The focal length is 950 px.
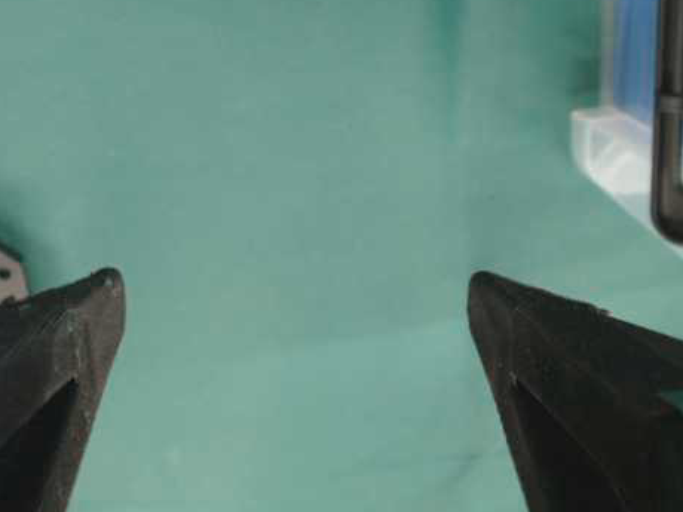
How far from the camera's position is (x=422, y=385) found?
17.41 inches

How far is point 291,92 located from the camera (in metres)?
0.376

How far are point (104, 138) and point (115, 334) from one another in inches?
8.87

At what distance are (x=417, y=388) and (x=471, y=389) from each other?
2.6 cm

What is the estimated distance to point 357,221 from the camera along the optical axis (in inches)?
15.86

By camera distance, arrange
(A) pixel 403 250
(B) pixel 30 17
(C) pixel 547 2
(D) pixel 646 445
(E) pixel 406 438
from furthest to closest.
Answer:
(E) pixel 406 438
(A) pixel 403 250
(C) pixel 547 2
(B) pixel 30 17
(D) pixel 646 445

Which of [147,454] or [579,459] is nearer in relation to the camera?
[579,459]

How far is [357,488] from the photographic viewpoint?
18.12 inches

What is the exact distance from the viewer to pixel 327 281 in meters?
0.412

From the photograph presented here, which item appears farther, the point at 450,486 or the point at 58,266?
the point at 450,486

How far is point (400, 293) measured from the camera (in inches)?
16.56

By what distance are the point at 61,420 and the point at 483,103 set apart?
0.287 meters

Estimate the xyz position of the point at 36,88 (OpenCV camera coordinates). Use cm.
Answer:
(-11.7, -6.4, 35.6)

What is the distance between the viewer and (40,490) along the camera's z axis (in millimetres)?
129

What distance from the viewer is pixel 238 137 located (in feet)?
1.243

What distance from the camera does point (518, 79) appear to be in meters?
0.392

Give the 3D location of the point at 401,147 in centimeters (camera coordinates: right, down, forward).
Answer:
(2.5, -4.5, 39.3)

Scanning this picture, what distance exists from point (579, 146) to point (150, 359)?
205 mm

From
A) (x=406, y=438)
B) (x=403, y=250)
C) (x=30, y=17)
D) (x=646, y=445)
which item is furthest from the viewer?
(x=406, y=438)

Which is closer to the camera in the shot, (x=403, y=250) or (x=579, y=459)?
(x=579, y=459)

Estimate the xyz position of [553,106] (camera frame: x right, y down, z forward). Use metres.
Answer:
(0.088, -0.063, 0.400)

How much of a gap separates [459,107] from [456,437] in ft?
0.532

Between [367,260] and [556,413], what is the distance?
0.914 ft
